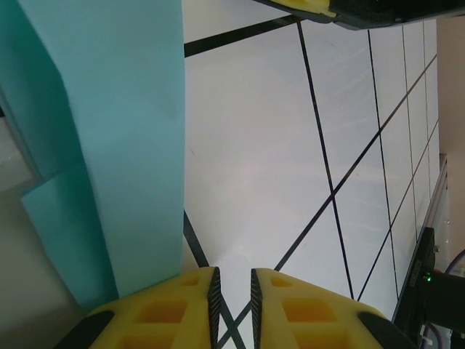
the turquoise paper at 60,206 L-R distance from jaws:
40 mm to the left
